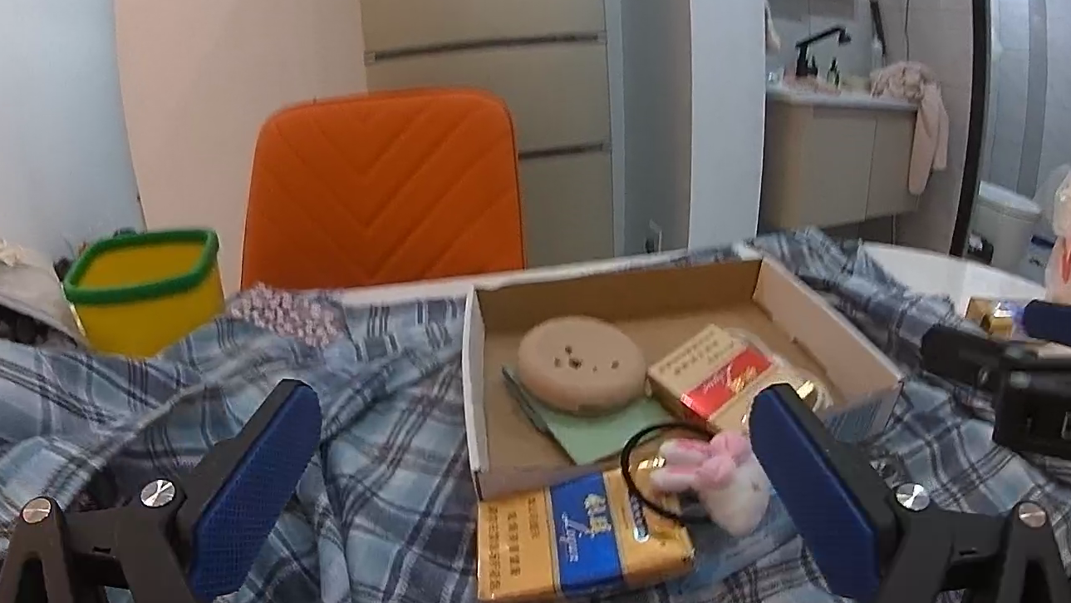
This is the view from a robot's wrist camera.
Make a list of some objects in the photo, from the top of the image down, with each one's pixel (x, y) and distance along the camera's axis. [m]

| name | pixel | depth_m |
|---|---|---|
| pink towel | [914, 82] | 1.341 |
| orange chair | [405, 185] | 0.540 |
| yellow green bin | [136, 294] | 0.289 |
| open cardboard box | [660, 308] | 0.390 |
| round beige case | [585, 366] | 0.299 |
| yellow cigarette pack | [715, 377] | 0.272 |
| green paper card | [585, 440] | 0.264 |
| pink white plush toy | [724, 472] | 0.167 |
| yellow cigarette pack | [585, 536] | 0.179 |

